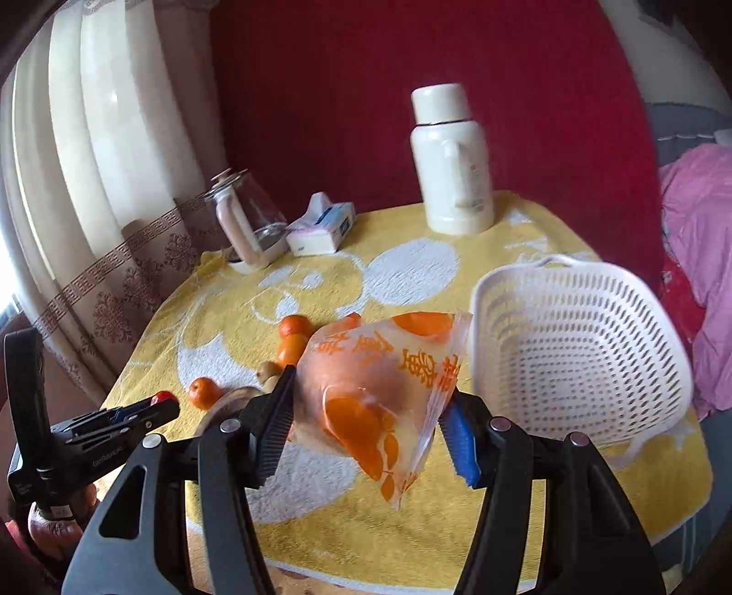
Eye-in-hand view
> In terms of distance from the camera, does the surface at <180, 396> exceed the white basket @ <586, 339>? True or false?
true
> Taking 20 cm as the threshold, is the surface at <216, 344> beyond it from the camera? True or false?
true
